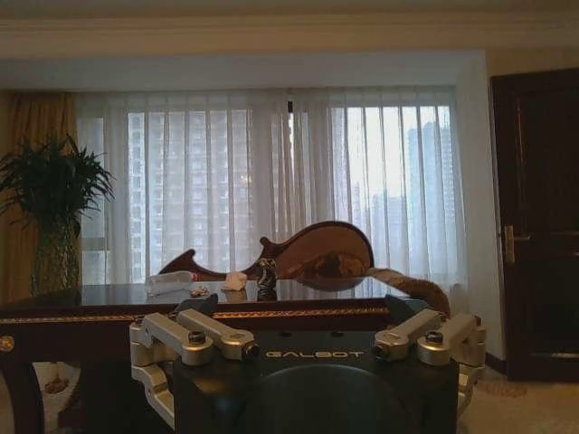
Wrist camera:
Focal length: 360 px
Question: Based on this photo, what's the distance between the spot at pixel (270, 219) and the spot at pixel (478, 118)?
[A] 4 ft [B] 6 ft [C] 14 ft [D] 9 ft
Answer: [B] 6 ft

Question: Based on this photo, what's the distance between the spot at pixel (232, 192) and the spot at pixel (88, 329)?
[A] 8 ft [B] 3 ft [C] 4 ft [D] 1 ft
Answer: [A] 8 ft

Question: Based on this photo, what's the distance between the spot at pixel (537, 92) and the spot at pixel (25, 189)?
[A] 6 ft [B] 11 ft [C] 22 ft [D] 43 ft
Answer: [B] 11 ft

